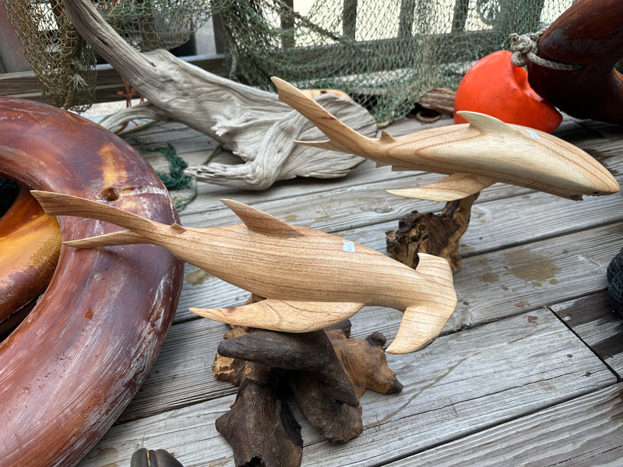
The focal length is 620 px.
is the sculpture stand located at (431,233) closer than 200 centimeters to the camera Yep
